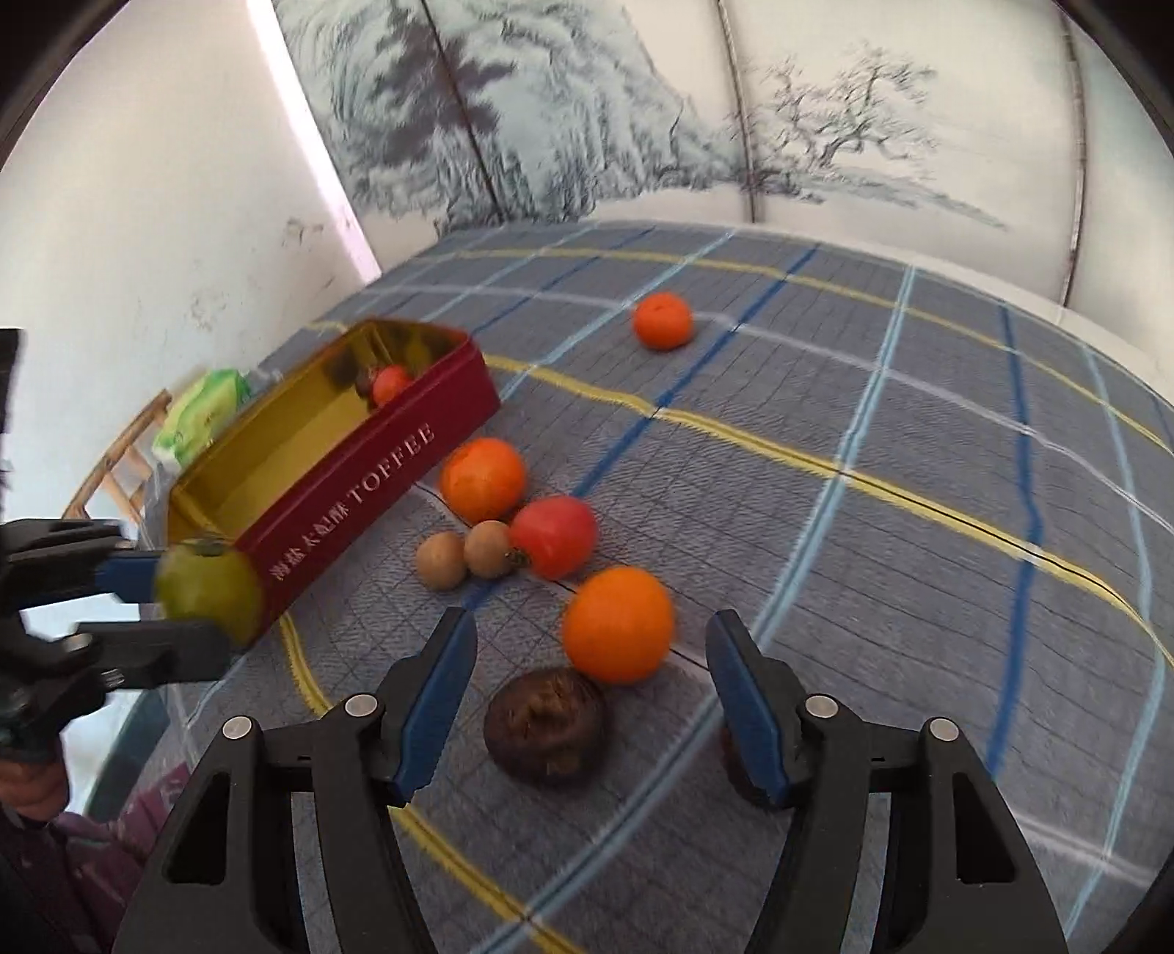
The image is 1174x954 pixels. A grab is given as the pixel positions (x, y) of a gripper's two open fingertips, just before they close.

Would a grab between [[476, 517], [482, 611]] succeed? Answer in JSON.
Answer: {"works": true}

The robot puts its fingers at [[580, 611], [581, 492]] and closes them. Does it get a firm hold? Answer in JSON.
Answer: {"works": false, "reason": "blocked"}

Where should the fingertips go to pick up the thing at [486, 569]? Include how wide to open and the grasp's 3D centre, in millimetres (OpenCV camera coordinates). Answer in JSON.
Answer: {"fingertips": [[508, 602], [508, 517]], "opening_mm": 45, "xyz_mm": [-34, 25, 189]}

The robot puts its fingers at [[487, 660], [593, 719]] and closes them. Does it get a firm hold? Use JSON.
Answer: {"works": false, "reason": "finger_hits_object"}

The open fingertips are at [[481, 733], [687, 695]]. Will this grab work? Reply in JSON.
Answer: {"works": true}

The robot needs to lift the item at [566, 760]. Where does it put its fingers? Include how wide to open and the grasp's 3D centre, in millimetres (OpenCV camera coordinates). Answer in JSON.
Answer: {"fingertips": [[523, 647], [655, 725]], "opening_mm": 56, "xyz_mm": [-1, 64, 144]}

